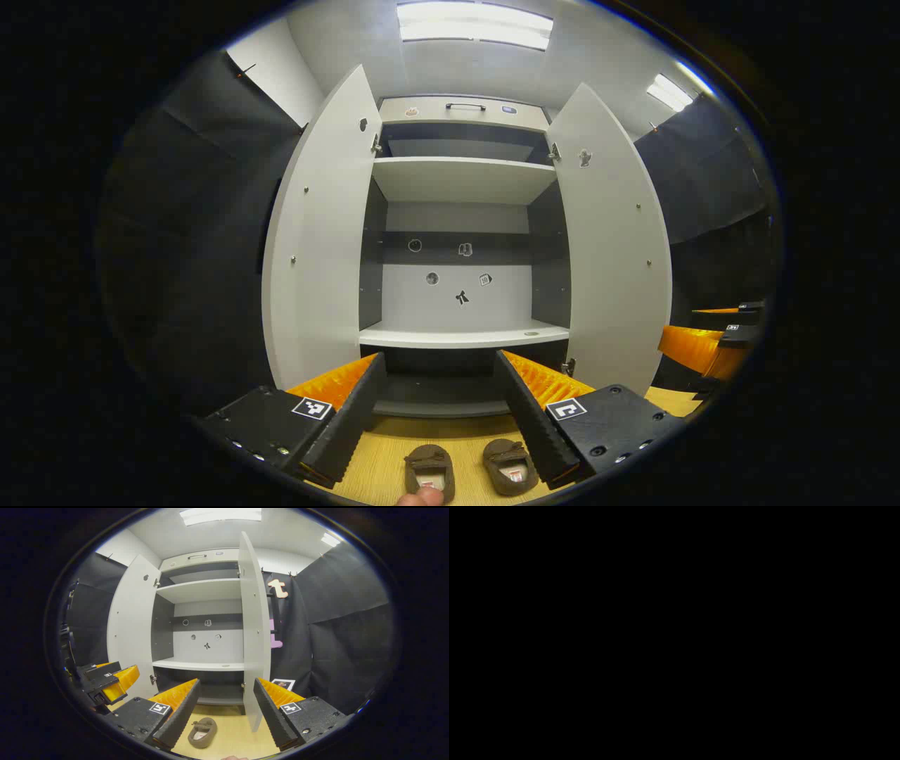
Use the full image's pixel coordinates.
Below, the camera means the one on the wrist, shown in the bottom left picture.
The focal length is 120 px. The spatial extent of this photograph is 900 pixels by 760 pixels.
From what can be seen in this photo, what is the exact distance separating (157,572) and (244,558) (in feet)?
1.730

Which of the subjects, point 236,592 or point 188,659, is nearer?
point 236,592

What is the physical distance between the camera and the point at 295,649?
0.897m

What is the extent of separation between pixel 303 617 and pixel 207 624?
0.910 metres

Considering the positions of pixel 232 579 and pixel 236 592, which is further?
pixel 236 592

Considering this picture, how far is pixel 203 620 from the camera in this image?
0.743 metres

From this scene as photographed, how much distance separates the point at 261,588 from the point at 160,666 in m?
0.558

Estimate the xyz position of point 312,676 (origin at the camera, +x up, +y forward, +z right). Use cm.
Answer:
(-45.3, 79.6, 87.8)

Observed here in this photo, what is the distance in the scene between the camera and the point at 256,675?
23.9cm

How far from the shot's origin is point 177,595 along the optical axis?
611 millimetres

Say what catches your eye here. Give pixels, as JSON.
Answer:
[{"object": "single shoe", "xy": [202, 727]}]

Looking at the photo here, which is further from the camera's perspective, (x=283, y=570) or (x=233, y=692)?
(x=283, y=570)

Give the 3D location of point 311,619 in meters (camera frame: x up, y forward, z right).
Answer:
(0.195, 0.841, 0.838)

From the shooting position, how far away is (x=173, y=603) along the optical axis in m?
0.739

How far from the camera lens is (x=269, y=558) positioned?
3.949 feet

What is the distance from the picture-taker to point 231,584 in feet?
1.679

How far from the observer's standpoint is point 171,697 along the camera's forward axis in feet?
0.294

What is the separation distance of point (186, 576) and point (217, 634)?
0.514 meters
